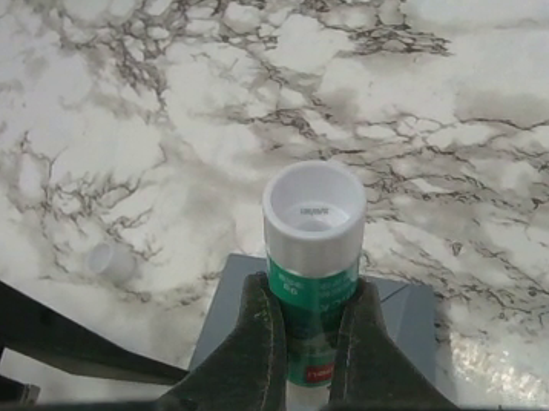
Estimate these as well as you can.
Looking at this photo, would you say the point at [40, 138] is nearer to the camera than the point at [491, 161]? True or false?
False.

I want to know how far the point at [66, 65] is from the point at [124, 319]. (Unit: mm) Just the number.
253

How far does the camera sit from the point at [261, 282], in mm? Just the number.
134

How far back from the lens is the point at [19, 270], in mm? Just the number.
432

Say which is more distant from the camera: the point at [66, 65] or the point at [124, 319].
point at [66, 65]

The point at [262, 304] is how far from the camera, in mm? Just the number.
123

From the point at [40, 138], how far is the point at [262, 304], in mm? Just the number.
412

